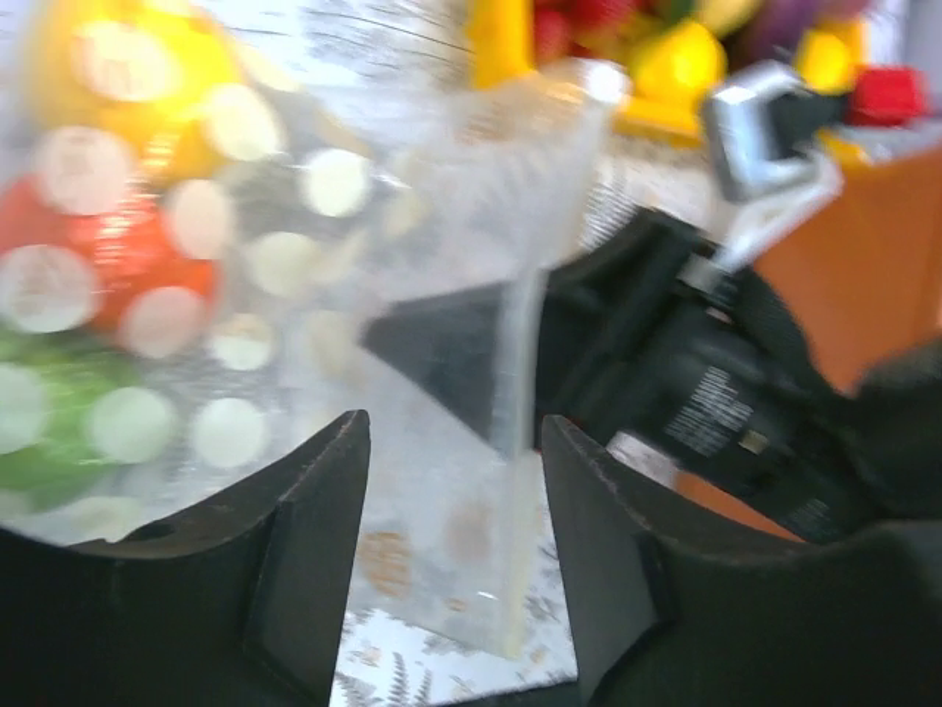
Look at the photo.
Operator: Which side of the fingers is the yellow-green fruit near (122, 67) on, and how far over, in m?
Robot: For the fingers to line up with the yellow-green fruit near (122, 67), the hand should shift 0.082 m to the left.
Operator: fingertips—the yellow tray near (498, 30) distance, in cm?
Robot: The distance separating the yellow tray near (498, 30) from the fingertips is 24.1 cm.
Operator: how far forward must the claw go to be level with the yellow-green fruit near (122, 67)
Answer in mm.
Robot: In the gripper's forward direction, the gap from the tips to the yellow-green fruit near (122, 67) measures 63 mm.
